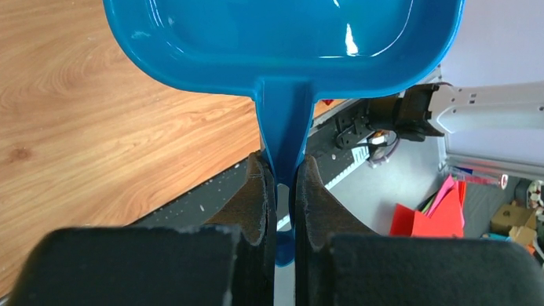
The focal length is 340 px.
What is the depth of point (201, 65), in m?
0.13
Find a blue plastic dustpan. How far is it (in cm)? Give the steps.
Position in the image: (290, 17)
Edges: (130, 57), (441, 57)
Span in pixels = 441 - 130 = 311 px
Real span: about 10.6 cm
Depth = focal length * real span / span in pixels = 340 * 10.6 / 311 = 11.6 cm
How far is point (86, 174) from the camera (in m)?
0.34
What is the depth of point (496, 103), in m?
0.45
